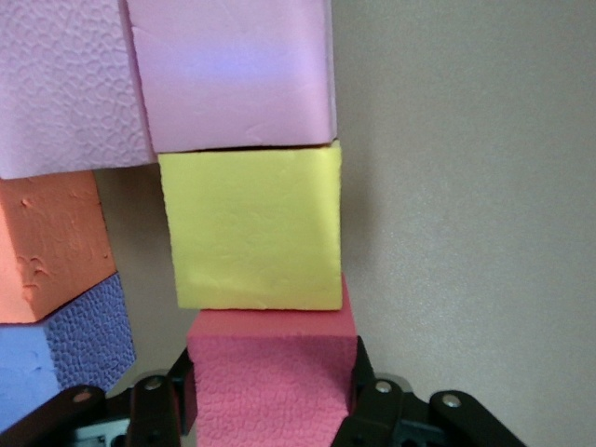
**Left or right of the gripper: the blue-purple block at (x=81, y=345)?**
left

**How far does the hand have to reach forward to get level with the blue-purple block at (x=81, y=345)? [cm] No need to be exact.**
1

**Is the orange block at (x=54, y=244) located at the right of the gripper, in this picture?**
No

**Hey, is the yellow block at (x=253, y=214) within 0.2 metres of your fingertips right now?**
Yes

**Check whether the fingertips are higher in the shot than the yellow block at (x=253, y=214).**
No

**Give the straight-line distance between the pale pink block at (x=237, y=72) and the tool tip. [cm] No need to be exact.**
12

